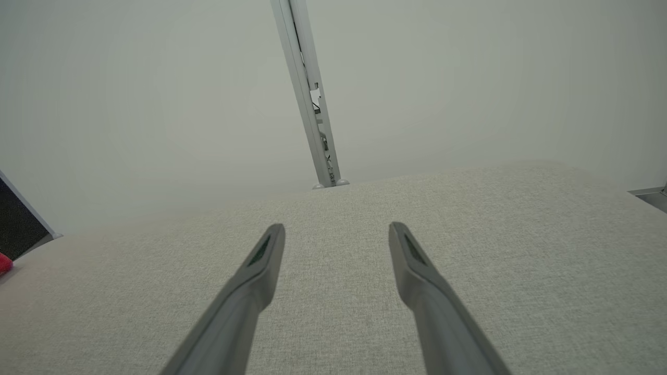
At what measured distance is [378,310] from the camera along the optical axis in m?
0.216

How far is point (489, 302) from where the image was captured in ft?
0.675

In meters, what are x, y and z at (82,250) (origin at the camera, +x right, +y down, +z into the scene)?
(-0.431, 0.073, 0.427)

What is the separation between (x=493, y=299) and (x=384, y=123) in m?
0.539

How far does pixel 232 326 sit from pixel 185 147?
2.484ft

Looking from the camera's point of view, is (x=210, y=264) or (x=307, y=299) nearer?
(x=307, y=299)

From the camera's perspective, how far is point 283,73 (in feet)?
1.981

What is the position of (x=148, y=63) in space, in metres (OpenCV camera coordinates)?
(-0.435, -0.341, 0.589)

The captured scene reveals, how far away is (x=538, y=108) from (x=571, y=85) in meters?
0.081

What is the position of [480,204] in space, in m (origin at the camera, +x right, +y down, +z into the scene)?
(0.184, -0.005, 0.319)

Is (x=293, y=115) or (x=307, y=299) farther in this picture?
(x=293, y=115)

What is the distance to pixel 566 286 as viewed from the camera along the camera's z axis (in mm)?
204

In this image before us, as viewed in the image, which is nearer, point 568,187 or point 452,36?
point 568,187

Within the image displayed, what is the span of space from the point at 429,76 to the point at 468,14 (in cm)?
13.6

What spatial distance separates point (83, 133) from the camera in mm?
671

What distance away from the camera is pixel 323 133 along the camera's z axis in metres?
0.684

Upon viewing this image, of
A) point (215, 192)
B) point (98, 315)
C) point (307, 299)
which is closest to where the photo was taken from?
point (307, 299)

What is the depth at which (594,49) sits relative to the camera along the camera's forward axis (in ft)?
1.752

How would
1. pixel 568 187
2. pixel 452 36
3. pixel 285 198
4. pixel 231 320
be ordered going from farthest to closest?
pixel 452 36 → pixel 285 198 → pixel 568 187 → pixel 231 320

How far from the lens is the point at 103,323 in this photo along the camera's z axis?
0.845ft

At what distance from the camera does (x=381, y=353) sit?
18.7 centimetres

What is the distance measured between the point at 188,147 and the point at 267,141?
0.216 m

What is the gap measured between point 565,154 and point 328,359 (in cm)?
82.6
